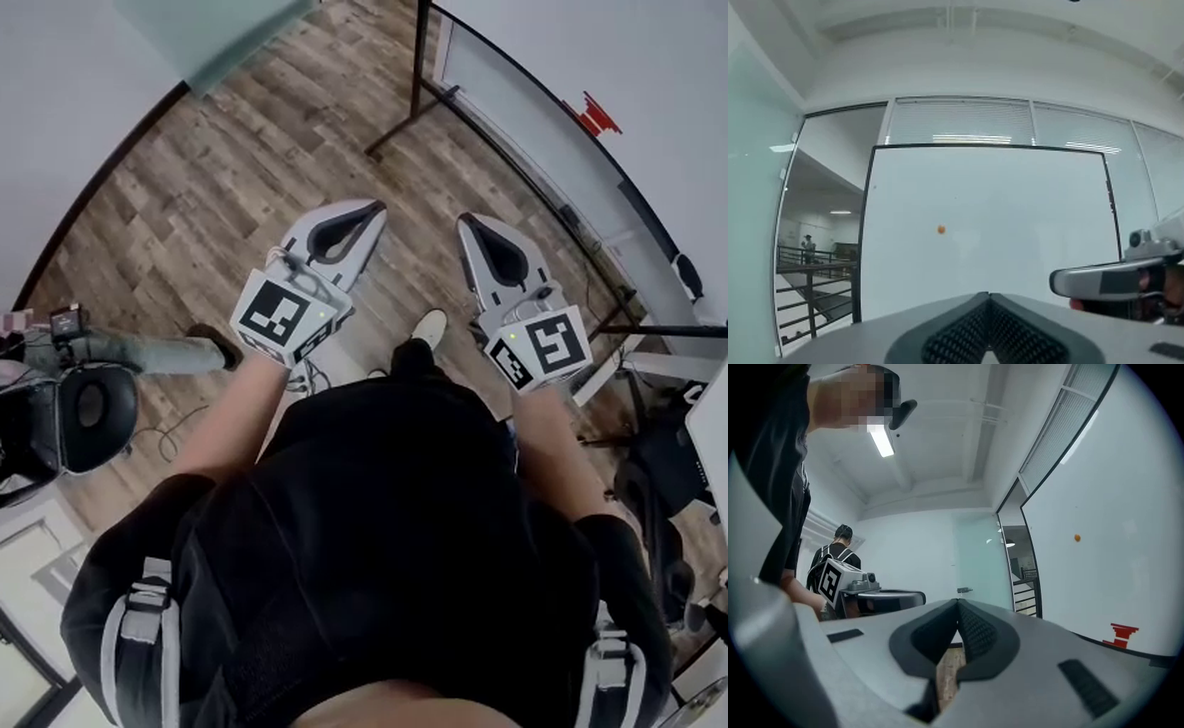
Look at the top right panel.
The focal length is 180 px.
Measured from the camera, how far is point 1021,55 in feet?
5.179

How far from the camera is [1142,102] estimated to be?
135.8cm

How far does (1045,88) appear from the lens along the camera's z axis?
1.415 meters

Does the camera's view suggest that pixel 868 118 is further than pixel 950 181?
Yes

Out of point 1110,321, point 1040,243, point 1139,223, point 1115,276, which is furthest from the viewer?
point 1139,223

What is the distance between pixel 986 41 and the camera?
1.663 m

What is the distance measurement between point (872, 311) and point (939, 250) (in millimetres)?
399

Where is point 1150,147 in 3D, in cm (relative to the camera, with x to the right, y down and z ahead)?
(184.6, -40.5, 116.3)

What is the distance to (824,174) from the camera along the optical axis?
7.035 ft

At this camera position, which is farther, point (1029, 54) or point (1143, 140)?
point (1029, 54)

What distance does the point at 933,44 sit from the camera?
1663 mm

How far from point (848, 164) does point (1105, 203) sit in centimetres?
243.1

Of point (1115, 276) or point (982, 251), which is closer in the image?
point (1115, 276)

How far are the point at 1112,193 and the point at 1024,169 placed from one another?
0.476m

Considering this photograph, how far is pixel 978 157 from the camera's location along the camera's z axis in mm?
821

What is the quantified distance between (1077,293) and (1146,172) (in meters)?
1.837

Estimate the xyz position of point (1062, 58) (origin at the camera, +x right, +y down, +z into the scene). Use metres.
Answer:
(1.081, -1.380, 1.578)

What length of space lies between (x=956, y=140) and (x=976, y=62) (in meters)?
0.877

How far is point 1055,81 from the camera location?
1.450 metres

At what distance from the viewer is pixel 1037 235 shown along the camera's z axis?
0.681m

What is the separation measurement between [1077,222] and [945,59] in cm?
171.4

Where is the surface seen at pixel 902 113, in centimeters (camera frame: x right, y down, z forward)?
(-42.1, -52.8, 139.2)

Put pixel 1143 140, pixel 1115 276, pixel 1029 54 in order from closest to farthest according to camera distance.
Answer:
pixel 1115 276
pixel 1143 140
pixel 1029 54
